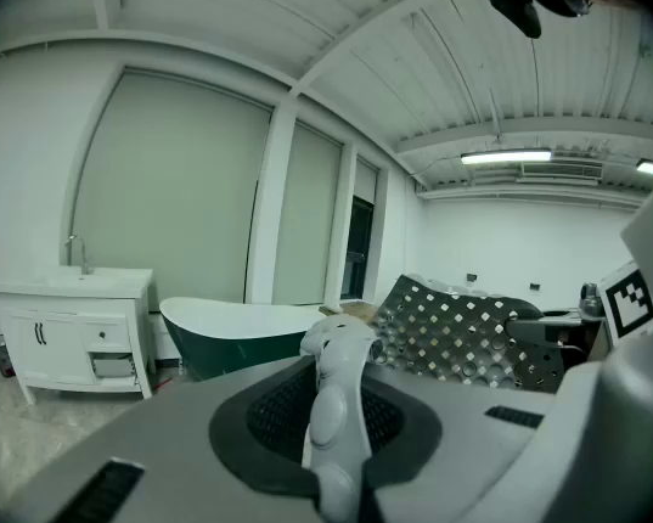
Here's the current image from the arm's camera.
Behind the spot at pixel (x=249, y=176), at a greater camera distance, sits the spot at pixel (x=433, y=155), by three feet.
Between the spot at pixel (x=296, y=427) and the spot at pixel (x=324, y=237), the nearer to the camera turns out to be the spot at pixel (x=296, y=427).
Comparing how far the spot at pixel (x=190, y=293) and the spot at pixel (x=383, y=139) are from the camera, the farther is the spot at pixel (x=383, y=139).
The depth of the spot at pixel (x=326, y=284) is eight feet.
The distance from the spot at pixel (x=249, y=176) to the spot at pixel (x=190, y=293) is four feet.
